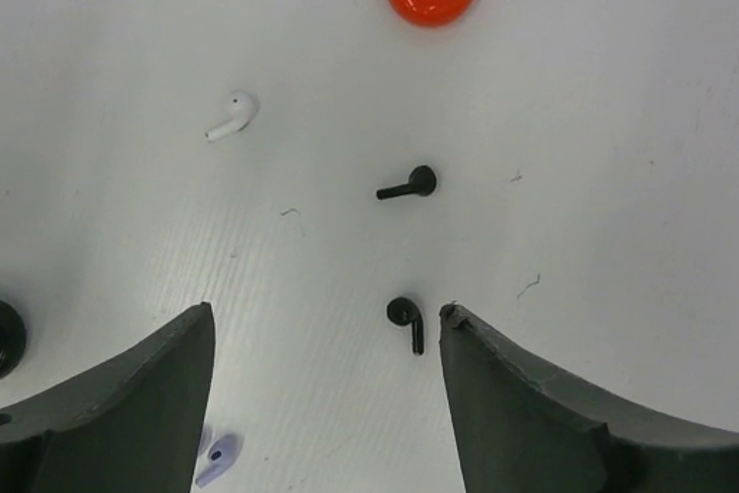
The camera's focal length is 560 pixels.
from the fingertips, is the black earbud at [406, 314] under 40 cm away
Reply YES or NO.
YES
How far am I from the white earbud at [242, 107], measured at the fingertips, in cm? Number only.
19.4
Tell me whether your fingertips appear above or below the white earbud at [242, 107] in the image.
below
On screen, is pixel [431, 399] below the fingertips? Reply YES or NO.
YES
